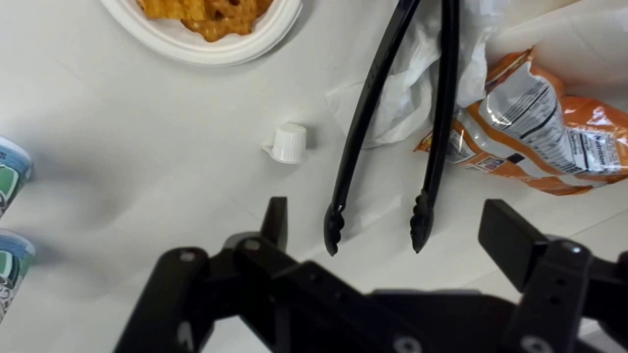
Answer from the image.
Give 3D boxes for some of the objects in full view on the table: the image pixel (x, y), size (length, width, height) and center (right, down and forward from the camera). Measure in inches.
1. white plastic cap: [289, 146], [1.4, 1.0, 1.3], [-1.0, -1.3, 12.8] in

